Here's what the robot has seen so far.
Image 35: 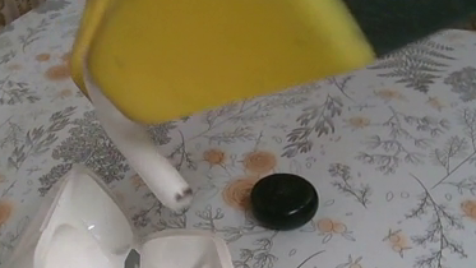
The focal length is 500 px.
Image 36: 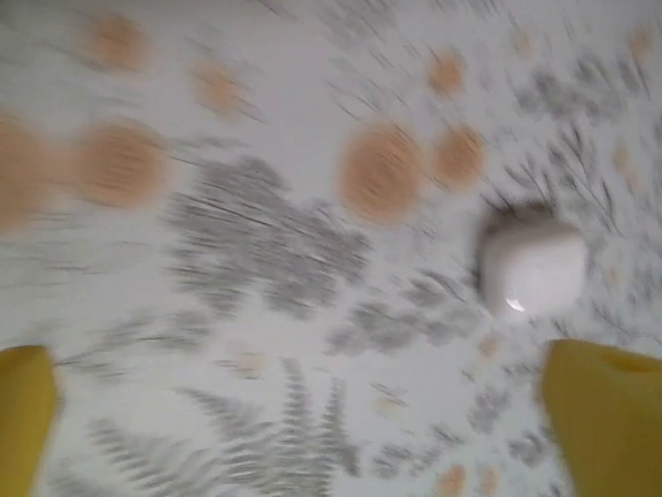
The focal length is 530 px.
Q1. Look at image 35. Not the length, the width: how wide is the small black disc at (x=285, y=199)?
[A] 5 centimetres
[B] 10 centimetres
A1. [A]

